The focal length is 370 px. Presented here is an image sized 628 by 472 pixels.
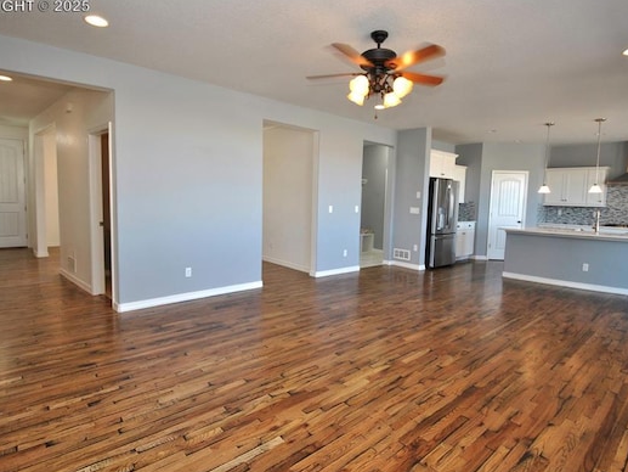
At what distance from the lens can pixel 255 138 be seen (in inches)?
205

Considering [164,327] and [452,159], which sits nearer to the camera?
[164,327]

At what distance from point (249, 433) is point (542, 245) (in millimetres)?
6045

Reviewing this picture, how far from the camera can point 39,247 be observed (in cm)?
769

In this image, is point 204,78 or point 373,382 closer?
point 373,382

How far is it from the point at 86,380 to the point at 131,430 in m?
0.83

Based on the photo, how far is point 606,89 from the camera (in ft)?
13.8

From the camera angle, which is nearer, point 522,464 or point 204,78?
point 522,464

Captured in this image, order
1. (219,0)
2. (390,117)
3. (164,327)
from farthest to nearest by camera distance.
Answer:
(390,117)
(164,327)
(219,0)

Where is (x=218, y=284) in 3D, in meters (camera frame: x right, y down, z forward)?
(-1.30, 0.65, 5.08)

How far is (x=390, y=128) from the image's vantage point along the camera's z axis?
7.14 m

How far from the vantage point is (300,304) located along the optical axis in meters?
4.73

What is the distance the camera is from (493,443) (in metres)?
2.11

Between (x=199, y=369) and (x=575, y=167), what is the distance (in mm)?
8929

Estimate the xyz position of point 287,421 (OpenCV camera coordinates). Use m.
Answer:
(-0.16, 1.15, 2.31)

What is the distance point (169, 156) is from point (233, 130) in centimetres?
96

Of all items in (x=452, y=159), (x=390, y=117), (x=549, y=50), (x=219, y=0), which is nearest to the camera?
(x=219, y=0)

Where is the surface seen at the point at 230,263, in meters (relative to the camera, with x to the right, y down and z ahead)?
(-1.16, 0.38, 5.18)

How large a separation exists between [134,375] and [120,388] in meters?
0.19

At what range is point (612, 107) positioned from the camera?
16.2ft

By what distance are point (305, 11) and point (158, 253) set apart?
315 centimetres

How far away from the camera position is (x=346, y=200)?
262 inches

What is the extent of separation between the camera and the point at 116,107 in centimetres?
405
